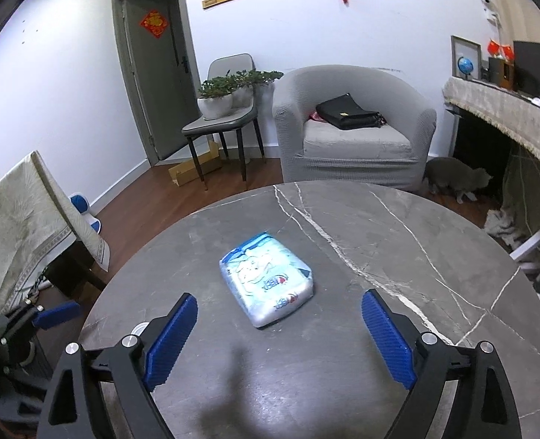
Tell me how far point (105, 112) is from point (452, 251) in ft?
7.719

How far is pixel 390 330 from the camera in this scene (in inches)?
2.91

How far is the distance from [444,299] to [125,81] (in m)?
2.532

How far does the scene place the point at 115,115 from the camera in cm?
160.5

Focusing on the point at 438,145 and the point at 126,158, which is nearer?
the point at 438,145

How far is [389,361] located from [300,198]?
0.231m

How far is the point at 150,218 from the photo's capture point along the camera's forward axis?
1.324m

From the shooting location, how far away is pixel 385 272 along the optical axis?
17.7 centimetres

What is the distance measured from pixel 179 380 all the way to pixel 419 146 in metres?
1.058

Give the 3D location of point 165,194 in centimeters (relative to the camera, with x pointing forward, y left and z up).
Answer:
(156.0, 77.2, 19.3)

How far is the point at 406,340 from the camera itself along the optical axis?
0.065 m

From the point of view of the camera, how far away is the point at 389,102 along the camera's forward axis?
3.056 ft

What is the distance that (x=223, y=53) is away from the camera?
127.7 cm

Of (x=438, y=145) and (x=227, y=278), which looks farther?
(x=438, y=145)

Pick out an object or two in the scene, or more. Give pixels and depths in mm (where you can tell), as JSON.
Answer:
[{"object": "grey armchair", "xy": [354, 127], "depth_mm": 966}, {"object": "round grey marble worktop", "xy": [409, 239], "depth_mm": 202}, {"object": "grey cat", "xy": [456, 179]}]

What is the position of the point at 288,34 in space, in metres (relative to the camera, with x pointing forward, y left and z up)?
(1.092, -0.100, 1.180)

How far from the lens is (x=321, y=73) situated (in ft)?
3.639
